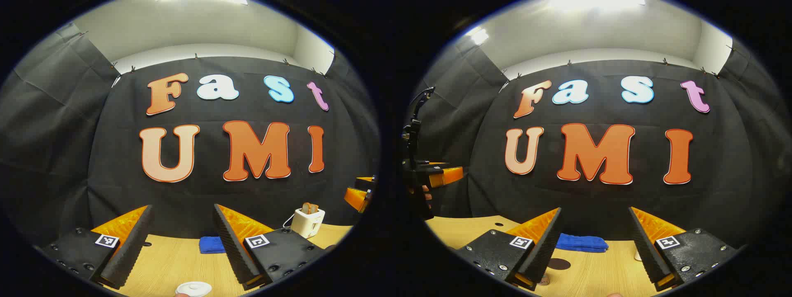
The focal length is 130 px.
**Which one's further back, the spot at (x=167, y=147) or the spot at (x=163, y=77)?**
the spot at (x=163, y=77)

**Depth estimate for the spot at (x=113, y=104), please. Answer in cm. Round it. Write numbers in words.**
seventy-one centimetres

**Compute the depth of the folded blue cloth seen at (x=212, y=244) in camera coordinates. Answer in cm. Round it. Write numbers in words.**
forty-seven centimetres

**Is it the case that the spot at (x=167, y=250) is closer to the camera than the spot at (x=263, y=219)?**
yes

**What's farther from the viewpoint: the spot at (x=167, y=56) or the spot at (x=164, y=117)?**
the spot at (x=167, y=56)

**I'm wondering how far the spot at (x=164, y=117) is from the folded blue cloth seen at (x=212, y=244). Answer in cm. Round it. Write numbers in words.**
eighty centimetres

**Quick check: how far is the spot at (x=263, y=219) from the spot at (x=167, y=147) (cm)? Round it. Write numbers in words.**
sixty-seven centimetres

